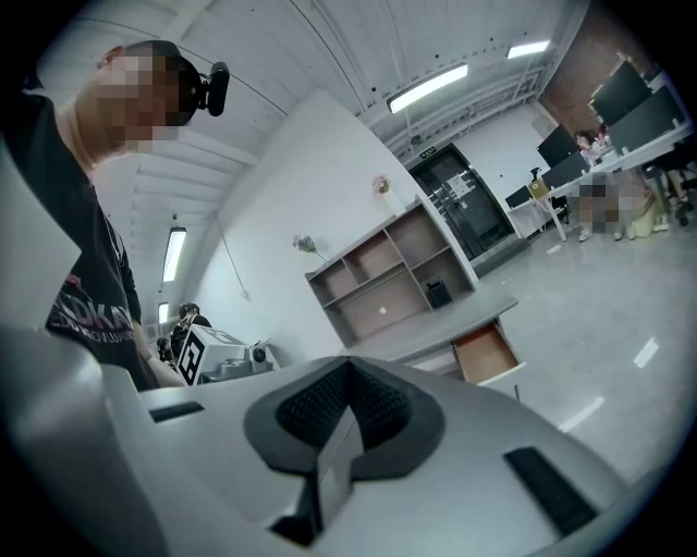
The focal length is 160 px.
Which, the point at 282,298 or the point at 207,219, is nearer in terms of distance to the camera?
the point at 282,298

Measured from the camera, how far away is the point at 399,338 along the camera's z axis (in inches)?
30.35

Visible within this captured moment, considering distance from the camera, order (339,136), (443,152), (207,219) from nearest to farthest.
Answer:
(339,136) < (207,219) < (443,152)

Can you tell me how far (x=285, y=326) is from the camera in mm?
1476

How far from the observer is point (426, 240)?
35.05 inches

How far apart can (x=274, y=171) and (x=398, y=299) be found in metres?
1.527

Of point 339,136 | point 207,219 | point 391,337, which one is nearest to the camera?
point 391,337

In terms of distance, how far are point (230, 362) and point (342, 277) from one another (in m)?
1.007

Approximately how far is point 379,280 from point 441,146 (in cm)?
349.7

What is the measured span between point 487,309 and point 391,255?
60.8cm

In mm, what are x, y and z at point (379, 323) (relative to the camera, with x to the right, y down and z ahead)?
(212, 316, 1091)

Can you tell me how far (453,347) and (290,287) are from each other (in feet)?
4.096

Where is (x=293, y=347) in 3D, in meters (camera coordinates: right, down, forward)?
(-0.530, 0.678, 1.477)

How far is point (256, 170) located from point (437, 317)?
2018mm

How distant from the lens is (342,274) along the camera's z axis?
114.4 centimetres

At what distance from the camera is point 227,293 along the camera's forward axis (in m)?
1.882

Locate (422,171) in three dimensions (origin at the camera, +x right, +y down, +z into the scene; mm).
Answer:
(1545, -2236, 2951)

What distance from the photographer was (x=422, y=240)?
0.900m

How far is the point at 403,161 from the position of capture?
8.870 ft

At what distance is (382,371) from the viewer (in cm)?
8.5

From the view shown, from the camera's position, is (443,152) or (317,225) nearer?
(317,225)

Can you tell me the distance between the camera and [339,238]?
1133 millimetres

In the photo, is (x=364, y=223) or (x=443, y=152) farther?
(x=443, y=152)
